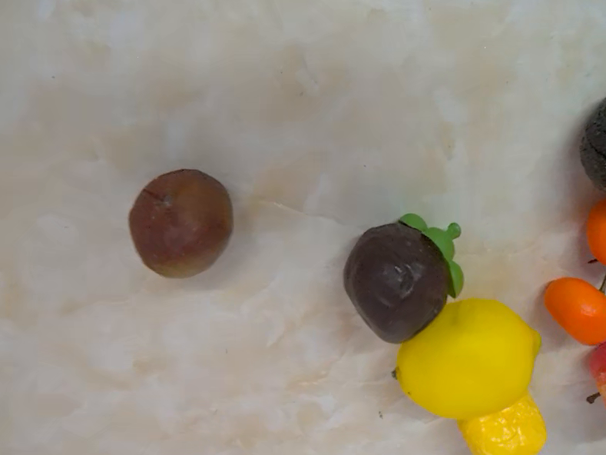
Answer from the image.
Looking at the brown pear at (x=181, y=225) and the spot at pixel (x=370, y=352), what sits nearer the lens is the brown pear at (x=181, y=225).
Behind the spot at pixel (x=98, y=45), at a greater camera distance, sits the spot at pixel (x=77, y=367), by 8.5 centimeters.
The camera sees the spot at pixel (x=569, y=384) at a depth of 37.8 centimeters.
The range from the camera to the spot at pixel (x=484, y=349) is 29.4 centimeters.
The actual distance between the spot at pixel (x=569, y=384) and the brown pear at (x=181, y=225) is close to 30.4 centimeters.
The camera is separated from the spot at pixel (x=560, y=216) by 31.5 centimeters.
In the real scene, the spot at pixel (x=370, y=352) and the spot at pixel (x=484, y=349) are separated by 8.3 centimeters, point to point.
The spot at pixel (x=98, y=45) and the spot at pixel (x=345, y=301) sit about 19.7 centimeters from each other.
